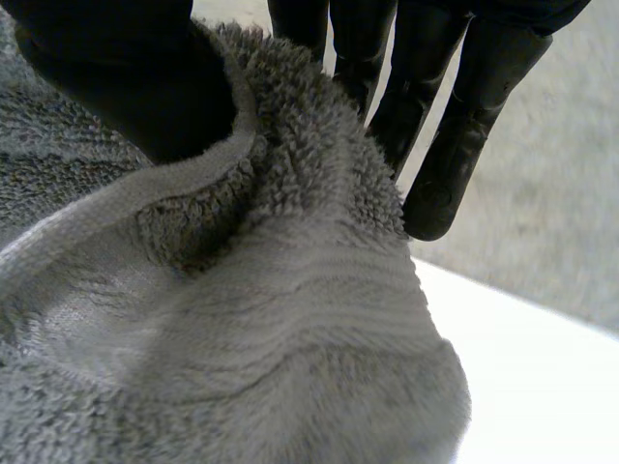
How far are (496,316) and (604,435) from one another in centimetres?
17.5

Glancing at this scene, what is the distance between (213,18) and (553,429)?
78.7cm

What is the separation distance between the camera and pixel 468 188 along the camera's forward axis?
0.60 metres

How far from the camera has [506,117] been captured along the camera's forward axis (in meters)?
0.56

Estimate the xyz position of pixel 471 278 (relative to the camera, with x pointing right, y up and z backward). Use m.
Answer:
(0.273, -0.083, -0.626)

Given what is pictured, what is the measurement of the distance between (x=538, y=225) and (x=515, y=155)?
4.43 inches

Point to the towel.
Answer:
[242,328]

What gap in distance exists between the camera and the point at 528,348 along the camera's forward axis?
46.4 centimetres

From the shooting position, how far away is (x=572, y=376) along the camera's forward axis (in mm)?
436

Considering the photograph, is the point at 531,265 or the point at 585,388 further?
the point at 531,265

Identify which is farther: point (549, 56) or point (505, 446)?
point (549, 56)

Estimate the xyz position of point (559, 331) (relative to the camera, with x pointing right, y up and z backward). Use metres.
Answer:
(0.354, -0.143, -0.527)

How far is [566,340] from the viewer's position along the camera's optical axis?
50.6cm

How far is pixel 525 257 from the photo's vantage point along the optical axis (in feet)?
1.93

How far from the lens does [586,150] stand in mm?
529

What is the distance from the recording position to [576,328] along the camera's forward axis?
1.797 feet

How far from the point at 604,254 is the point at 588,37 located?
30.2 cm

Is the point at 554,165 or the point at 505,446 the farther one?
the point at 554,165
